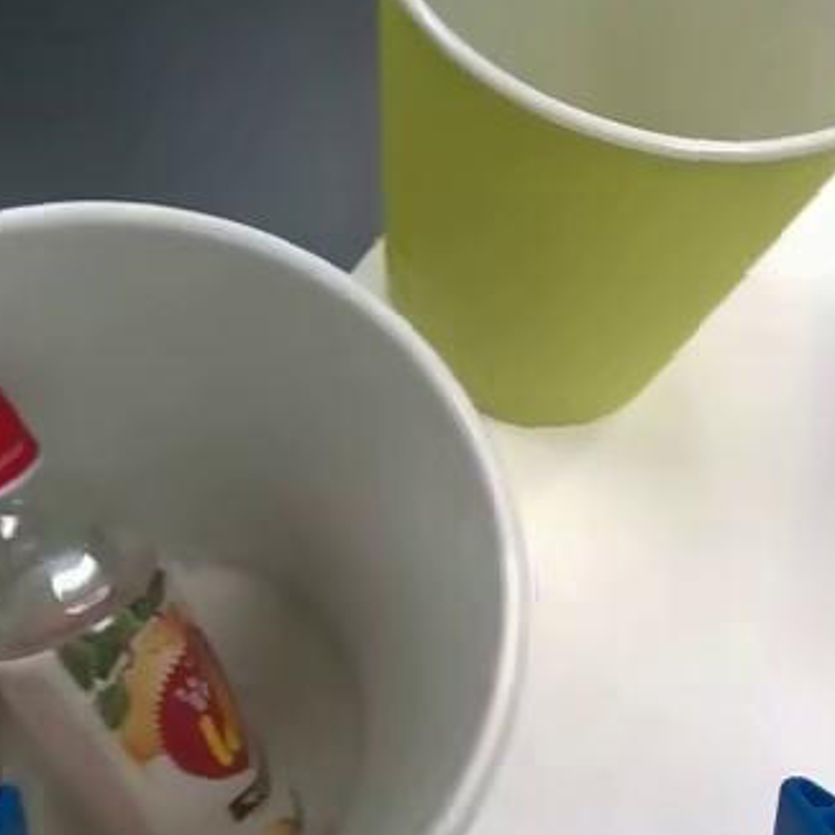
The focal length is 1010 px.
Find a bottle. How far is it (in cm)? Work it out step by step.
Pixel: (98, 654)
Edges: (14, 710), (178, 592)
Size in the image = √((178 - 14)² + (710 - 592)²) = 202 px
Actual size ≈ 6.2 cm
Distance = focal length · actual size / size in the image = 1010 · 6.2 / 202 = 31.0 cm
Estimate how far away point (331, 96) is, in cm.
151.8
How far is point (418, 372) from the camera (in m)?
0.26
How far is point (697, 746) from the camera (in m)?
0.47
